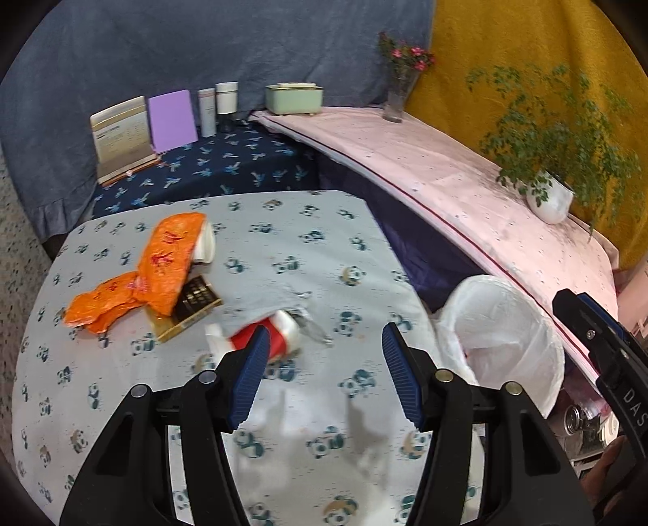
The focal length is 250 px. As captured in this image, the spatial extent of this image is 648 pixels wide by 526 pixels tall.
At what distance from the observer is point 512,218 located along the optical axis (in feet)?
1.573

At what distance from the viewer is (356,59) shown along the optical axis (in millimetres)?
823

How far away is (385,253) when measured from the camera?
0.377 metres

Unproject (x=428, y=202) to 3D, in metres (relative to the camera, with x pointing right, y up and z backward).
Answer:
(0.199, 0.115, -0.440)

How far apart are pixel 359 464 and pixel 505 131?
791 millimetres

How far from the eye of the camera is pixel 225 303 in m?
0.281

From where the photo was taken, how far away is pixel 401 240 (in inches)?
27.87

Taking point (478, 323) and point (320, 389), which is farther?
point (478, 323)

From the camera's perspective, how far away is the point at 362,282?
12.97 inches

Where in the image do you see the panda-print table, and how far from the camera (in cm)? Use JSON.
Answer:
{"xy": [316, 242], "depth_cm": 37.3}

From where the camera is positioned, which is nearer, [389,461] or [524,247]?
[389,461]

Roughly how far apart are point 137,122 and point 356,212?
2.598 feet

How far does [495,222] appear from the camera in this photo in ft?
1.466

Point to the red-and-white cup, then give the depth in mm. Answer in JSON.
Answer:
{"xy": [280, 330], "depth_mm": 216}

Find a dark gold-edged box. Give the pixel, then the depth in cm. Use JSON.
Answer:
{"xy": [190, 304], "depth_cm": 26.1}

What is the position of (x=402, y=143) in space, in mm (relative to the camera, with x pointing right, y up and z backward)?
(246, 379, -703)

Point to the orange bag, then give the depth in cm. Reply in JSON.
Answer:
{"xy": [162, 262], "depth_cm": 25.3}

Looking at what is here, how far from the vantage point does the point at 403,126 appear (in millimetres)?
905

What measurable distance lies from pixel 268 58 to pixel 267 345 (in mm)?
1009

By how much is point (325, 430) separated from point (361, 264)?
22.5 centimetres

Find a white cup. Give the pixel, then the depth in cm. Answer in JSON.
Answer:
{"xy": [207, 242], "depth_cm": 31.9}
